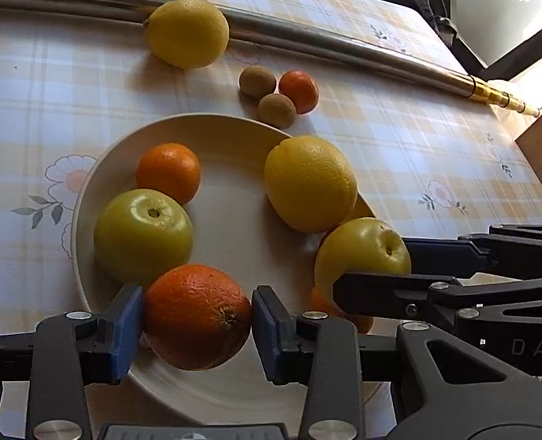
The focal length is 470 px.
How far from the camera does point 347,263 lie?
212 millimetres

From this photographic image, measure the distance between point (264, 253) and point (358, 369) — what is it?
196mm

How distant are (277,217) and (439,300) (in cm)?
14.6

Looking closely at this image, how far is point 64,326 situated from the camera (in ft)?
0.317

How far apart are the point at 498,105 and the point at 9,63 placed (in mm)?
614

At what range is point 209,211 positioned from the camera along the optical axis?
27.7cm

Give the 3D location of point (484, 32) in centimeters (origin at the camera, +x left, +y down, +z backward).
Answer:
(-67.2, -54.6, -123.4)

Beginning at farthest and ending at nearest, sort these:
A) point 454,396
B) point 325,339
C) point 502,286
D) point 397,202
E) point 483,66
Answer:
point 483,66, point 397,202, point 502,286, point 325,339, point 454,396

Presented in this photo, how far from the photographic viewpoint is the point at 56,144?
255 mm

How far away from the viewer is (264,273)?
10.69 inches

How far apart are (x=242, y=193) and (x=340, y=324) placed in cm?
19.7

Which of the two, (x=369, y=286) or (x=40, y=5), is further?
(x=40, y=5)

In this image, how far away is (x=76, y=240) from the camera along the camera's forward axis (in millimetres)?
201

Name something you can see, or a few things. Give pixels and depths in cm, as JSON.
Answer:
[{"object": "orange", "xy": [196, 315], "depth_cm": 13.2}]

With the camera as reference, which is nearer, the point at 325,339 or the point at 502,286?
the point at 325,339

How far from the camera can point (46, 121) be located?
25.9 cm

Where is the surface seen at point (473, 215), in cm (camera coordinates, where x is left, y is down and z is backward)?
(-19.8, -0.1, -42.4)

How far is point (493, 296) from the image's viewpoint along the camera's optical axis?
156 mm
